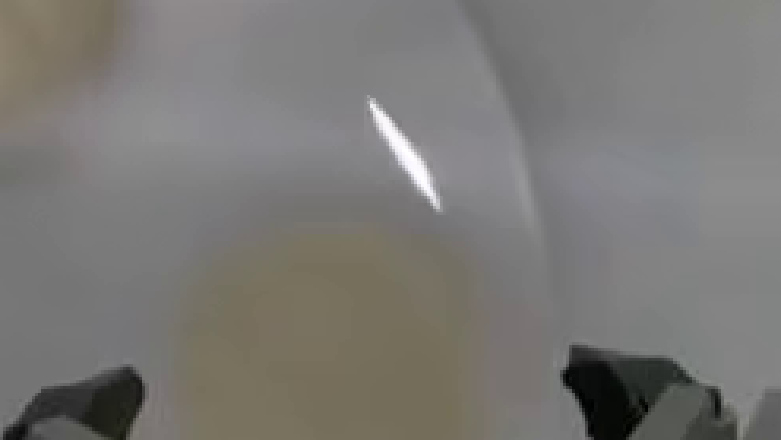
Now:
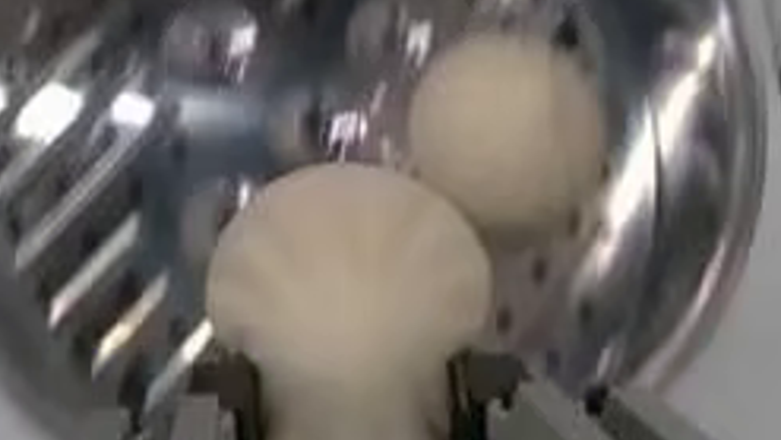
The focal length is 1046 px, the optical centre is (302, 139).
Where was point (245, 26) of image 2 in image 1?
out of view
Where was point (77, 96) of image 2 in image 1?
out of view
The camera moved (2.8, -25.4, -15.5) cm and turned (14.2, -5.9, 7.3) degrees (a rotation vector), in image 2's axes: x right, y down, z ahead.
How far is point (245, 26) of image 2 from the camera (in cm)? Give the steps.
Match in image 1: out of view, so can't triangulate
Depth by eye ≈ 42.2 cm
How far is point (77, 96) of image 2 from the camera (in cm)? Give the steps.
Match in image 1: out of view, so can't triangulate
Depth by eye ≈ 40.0 cm
